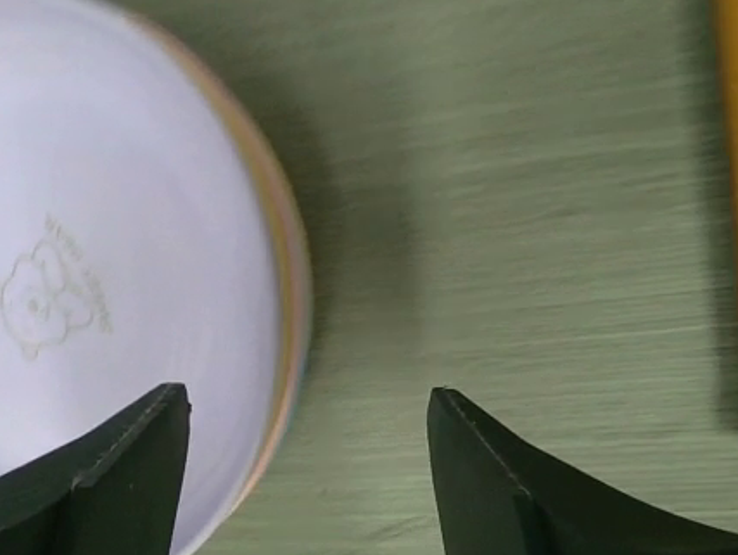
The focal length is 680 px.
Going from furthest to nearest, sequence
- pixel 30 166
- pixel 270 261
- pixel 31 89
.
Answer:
pixel 30 166 → pixel 31 89 → pixel 270 261

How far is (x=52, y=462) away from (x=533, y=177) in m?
0.190

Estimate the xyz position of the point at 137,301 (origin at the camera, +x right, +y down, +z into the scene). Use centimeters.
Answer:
(-8.7, 0.9, 24.7)

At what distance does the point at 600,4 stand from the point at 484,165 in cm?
6.3

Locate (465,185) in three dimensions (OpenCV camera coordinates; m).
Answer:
(0.034, -0.032, 0.244)

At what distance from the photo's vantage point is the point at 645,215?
0.779 feet

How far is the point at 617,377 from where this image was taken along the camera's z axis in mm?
244

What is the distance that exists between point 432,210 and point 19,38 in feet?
0.490

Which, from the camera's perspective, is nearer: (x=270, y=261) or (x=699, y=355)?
(x=270, y=261)

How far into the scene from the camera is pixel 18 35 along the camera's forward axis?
8.45 inches

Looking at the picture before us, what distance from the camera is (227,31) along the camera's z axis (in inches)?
9.85

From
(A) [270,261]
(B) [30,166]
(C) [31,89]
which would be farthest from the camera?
(B) [30,166]

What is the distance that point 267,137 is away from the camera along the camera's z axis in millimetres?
251

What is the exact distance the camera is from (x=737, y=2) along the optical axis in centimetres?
20.6

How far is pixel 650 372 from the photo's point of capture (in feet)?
0.794

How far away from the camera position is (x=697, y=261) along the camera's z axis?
0.236 meters

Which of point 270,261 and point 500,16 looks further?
point 500,16

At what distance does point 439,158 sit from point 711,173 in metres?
0.089

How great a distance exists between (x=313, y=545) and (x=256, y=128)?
0.163m

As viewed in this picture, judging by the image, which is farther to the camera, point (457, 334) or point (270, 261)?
point (457, 334)

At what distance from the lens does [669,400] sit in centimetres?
24.2

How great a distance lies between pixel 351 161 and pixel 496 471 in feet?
0.555

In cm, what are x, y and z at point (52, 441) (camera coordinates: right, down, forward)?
(-12.5, 6.5, 25.5)
